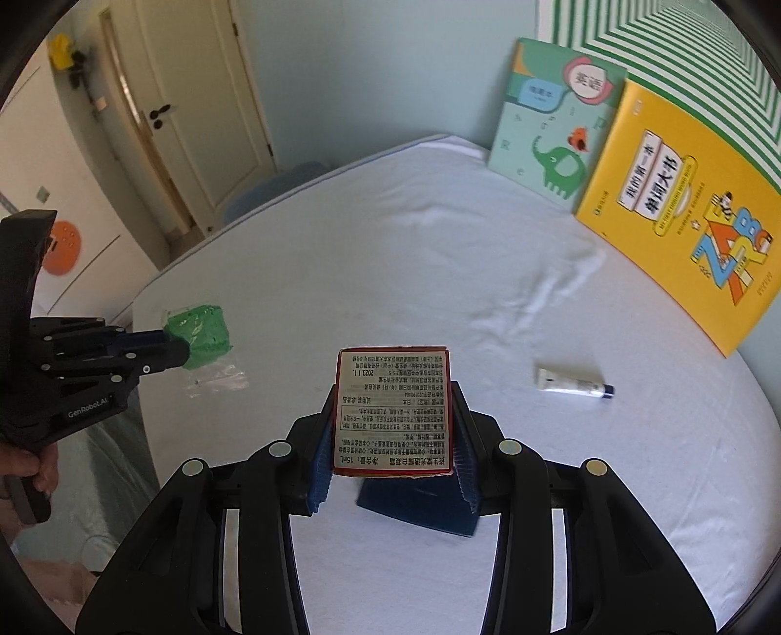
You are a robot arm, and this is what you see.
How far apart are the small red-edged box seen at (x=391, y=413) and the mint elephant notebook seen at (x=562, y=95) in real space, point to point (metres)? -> Estimated: 0.473 metres.
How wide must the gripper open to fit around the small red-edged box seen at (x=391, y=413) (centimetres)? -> Around 3.9 centimetres, I'd say.
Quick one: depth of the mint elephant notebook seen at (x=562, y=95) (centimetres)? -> Close to 29.1 centimetres.
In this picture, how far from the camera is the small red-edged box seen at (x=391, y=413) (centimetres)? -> 9.5 centimetres from the camera.
